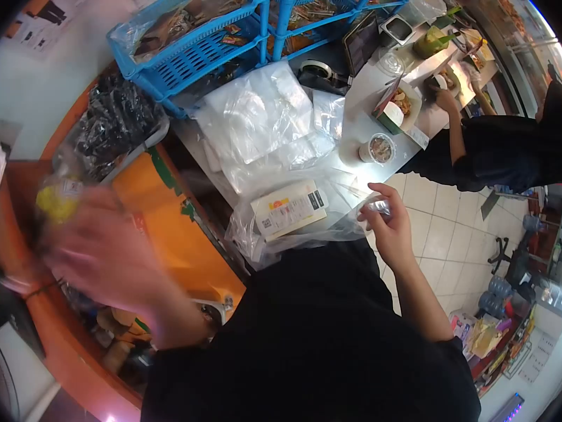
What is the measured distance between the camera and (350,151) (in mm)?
622

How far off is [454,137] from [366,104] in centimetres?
34.7

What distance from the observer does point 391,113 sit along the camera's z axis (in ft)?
1.88

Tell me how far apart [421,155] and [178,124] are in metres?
0.99

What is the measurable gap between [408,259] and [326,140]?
399mm

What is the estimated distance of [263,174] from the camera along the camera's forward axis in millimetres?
550

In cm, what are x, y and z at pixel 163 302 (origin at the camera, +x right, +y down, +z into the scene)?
(-13.8, 10.6, 20.9)

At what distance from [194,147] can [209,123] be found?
0.351 feet

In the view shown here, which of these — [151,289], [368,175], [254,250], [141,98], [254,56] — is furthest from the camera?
[368,175]

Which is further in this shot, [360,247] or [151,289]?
[360,247]

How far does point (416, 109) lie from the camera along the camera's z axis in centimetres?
60.4

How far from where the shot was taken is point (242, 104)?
1.565ft

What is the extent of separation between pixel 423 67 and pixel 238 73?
2.461 ft

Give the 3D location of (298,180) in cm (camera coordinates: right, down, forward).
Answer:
(4.6, -8.2, 57.7)

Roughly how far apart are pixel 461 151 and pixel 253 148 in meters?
0.70

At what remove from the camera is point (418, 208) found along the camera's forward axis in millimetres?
1598

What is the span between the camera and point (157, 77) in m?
0.41

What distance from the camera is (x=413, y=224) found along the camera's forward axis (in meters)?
1.64

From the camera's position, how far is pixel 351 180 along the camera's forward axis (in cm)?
60.9

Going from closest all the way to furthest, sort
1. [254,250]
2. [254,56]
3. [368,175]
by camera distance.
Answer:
[254,250], [254,56], [368,175]

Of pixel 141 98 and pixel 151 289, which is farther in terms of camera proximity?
pixel 141 98

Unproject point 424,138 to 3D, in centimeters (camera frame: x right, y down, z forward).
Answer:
(53.4, -27.6, 64.3)

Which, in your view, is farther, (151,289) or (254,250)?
(254,250)
